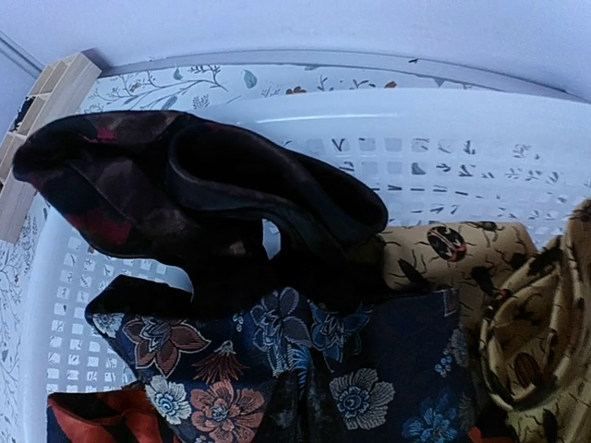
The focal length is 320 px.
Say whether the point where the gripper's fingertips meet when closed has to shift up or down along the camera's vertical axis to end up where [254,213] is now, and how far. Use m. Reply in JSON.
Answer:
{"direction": "up", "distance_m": 0.054}

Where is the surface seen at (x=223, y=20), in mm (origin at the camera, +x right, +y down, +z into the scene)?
(-78, -210, 281)

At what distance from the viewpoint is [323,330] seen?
0.345 feet

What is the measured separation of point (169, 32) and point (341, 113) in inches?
13.01

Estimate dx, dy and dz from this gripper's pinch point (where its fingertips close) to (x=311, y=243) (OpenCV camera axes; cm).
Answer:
(0.4, -4.3, 2.8)

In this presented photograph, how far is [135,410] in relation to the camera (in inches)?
6.19

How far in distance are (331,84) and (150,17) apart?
0.248m

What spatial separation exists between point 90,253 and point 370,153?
16.9cm

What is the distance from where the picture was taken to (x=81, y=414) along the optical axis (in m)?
0.126

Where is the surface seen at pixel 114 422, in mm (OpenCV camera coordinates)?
(-108, 120, 138)

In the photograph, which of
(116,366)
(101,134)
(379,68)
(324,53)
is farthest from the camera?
(324,53)

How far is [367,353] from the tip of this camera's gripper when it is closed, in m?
0.027

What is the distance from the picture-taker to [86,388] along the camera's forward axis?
0.149 metres

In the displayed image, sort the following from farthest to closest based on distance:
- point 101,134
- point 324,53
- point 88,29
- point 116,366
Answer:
1. point 88,29
2. point 324,53
3. point 116,366
4. point 101,134

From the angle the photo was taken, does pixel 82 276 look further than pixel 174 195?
Yes

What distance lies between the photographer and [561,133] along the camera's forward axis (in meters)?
0.084

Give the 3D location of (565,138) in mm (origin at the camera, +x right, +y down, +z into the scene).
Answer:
(101, -30, 86)

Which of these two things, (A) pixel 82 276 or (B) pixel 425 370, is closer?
(B) pixel 425 370

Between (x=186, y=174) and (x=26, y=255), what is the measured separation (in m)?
0.413

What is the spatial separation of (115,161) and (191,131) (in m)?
0.033

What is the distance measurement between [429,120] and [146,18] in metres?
0.368

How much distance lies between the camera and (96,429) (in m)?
0.122

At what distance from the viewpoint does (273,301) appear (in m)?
0.114

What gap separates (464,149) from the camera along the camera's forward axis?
0.353ft

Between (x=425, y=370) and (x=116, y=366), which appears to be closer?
(x=425, y=370)

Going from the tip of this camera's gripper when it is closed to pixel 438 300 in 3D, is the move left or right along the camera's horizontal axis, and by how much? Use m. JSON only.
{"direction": "right", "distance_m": 0.056}

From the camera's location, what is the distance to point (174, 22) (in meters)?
0.298
